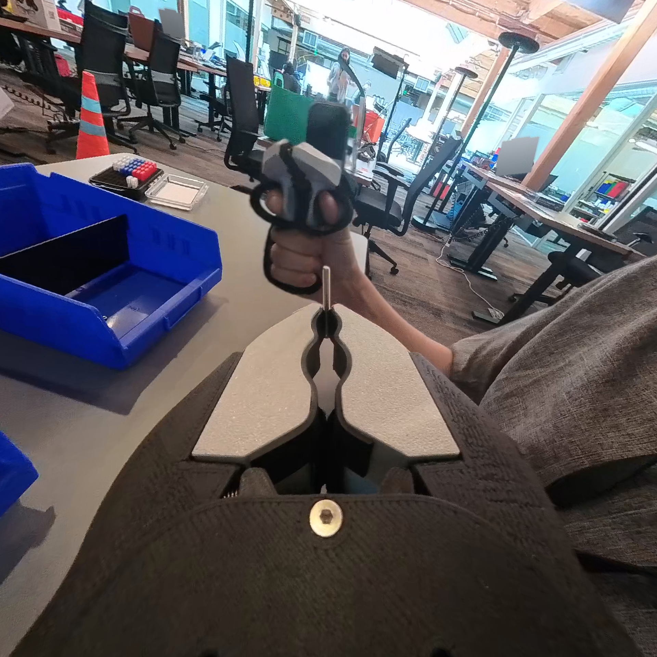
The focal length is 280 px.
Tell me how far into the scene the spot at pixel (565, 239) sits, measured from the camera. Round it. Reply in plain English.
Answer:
The range from the camera to the spot at pixel (565, 239) is 1.8 m.
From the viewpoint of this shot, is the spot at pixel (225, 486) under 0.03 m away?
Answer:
no
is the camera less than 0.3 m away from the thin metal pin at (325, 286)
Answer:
yes
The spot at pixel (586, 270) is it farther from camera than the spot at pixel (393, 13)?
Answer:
no
